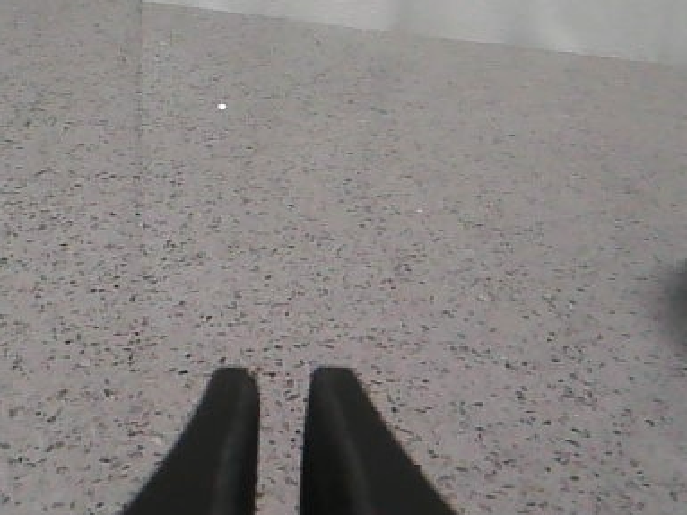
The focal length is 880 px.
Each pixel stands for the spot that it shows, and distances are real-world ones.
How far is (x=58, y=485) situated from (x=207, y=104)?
0.874 ft

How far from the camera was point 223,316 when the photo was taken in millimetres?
282

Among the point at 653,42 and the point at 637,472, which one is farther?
the point at 653,42

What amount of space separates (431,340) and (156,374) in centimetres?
8.8

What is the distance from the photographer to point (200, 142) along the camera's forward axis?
402mm

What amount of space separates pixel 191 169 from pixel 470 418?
0.177 metres

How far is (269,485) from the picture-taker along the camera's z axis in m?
0.224

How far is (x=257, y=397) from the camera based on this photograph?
104 mm

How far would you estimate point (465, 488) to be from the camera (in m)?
0.232

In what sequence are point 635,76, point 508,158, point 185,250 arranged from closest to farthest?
point 185,250 < point 508,158 < point 635,76

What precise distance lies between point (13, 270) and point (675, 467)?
20.7 centimetres

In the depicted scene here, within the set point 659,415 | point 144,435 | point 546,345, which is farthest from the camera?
point 546,345

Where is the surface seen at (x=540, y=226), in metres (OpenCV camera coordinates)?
(0.081, -0.013, 0.369)

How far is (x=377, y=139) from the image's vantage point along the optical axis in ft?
1.425

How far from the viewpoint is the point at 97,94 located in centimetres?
44.0

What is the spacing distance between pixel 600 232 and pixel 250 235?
146mm

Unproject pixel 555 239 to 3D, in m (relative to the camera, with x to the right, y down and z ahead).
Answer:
(0.084, -0.008, 0.361)

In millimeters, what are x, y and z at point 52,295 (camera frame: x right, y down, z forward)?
(-93, 12, 279)

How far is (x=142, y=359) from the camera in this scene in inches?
10.13

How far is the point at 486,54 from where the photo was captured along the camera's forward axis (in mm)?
591

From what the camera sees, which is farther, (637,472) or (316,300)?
(316,300)

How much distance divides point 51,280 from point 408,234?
137 mm
